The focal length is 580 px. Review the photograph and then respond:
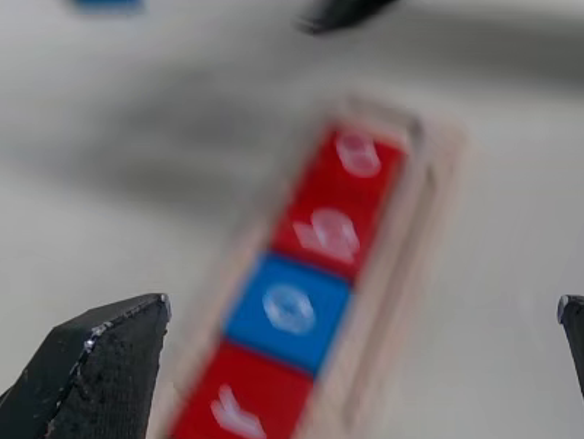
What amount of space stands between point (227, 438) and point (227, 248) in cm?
6.7

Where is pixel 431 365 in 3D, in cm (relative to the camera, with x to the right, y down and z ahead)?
(4.2, 4.4, 16.9)

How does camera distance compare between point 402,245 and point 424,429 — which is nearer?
point 424,429

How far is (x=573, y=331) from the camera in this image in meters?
0.094

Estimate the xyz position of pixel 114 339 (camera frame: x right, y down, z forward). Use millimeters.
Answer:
(-24, 16, 78)

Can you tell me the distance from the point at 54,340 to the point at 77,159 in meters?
0.153

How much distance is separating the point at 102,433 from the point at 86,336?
1.3cm

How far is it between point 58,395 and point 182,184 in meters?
0.151

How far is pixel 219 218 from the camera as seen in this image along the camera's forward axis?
202mm

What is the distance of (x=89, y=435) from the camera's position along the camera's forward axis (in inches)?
2.70

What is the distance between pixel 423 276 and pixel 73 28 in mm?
190

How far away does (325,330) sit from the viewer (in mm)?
167

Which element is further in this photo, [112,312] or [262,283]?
[262,283]

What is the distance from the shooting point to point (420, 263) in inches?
7.56

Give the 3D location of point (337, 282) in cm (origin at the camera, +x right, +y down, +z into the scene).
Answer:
(1.4, 2.0, 17.9)

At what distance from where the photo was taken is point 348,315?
175mm

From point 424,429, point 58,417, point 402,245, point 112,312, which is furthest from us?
point 402,245

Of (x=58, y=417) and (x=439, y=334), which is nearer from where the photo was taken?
(x=58, y=417)

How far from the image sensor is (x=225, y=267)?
18.7 centimetres

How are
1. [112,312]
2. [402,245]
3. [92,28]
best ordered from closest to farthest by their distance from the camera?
[112,312], [402,245], [92,28]

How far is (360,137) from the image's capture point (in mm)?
223

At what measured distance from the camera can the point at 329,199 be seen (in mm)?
201

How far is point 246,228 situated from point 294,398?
66 millimetres
